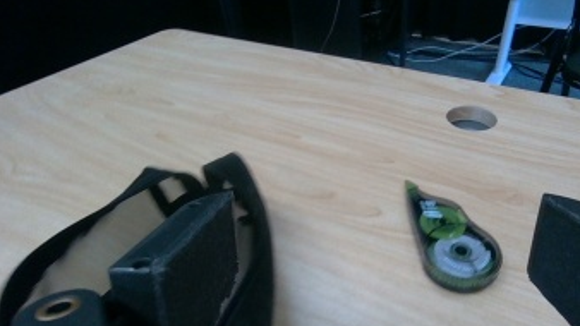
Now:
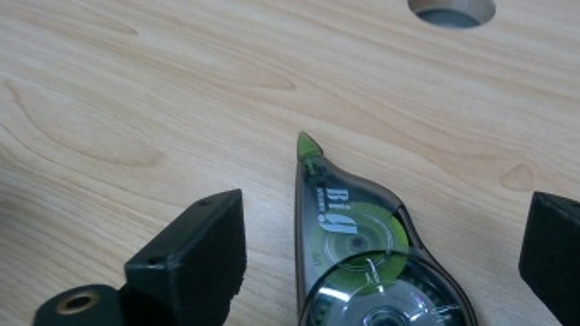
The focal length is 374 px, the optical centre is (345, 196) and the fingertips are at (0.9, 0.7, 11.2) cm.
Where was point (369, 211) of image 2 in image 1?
[445, 210]
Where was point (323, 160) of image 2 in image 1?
[419, 191]
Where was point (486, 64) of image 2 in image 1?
[494, 148]
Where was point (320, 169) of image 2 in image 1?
[418, 194]
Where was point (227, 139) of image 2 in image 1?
[364, 186]
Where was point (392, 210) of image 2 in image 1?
[455, 209]
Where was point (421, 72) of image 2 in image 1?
[459, 153]
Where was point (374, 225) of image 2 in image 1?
[449, 214]
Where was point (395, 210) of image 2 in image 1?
[456, 209]
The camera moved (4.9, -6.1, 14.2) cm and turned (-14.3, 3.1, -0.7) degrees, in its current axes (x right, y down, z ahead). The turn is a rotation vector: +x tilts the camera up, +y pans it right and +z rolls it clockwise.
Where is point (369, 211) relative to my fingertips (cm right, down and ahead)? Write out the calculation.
Match in image 1: (445, 210)
Lens distortion: small
Corrected for the turn = (445, 210) rotated by (14.3, -3.1, 0.7) degrees = (426, 117)
Parallax in y = 117 - 211 = -94 px
Pixels from centre = 117 - 196 = -79 px
Depth = (focal length * move down - pixels from centre * move ahead) / parallax = (374 * (-6.1) - (-79) * 14.2) / (-94) = (-2281.4 - (-1121.8)) / (-94) = -1159.6 / (-94) = 12.3 cm
Right of the camera = (x - centre x) * depth / focal length = (369 - 345) * 12.3 / 374 = 0.8 cm
Down from the camera = (y - centre y) * depth / focal length = (211 - 196) * 12.3 / 374 = 0.5 cm
From the fingertips = (right, down, depth) - fingertips = (0.8, 0.5, 12.3) - (0.9, 0.7, 11.2) = (-0.1, -0.2, 1.1) cm
Between the fingers? maybe
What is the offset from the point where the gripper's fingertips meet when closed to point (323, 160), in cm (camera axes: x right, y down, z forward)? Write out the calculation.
Match in image 1: (419, 191)
Lens distortion: small
Corrected for the turn = (419, 191) rotated by (14.3, -3.1, 0.7) degrees = (401, 97)
Parallax in x = 401 - 323 = 78 px
Pixels from centre = 401 - 345 = 56 px
Depth = (focal length * move right - pixels from centre * move ahead) / parallax = (374 * 4.9 - 56 * 14.2) / 78 = (1832.6 - 795.2) / 78 = 1037.4 / 78 = 13.3 cm
Right of the camera = (x - centre x) * depth / focal length = (323 - 345) * 13.3 / 374 = -0.8 cm
Down from the camera = (y - centre y) * depth / focal length = (160 - 196) * 13.3 / 374 = -1.3 cm
From the fingertips = (right, down, depth) - fingertips = (-0.8, -1.3, 13.3) - (0.9, 0.7, 11.2) = (-1.7, -2.0, 2.1) cm
Between the fingers? no
